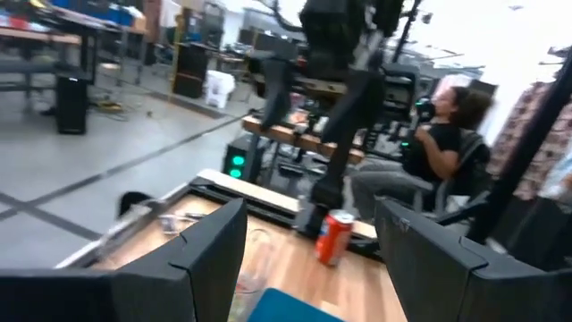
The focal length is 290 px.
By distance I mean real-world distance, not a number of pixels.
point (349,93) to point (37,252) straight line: 1944 mm
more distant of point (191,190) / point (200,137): Point (200,137)
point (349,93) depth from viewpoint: 262 mm
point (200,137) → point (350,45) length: 3850 mm
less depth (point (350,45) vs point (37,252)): Point (350,45)
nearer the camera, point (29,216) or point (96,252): Point (96,252)
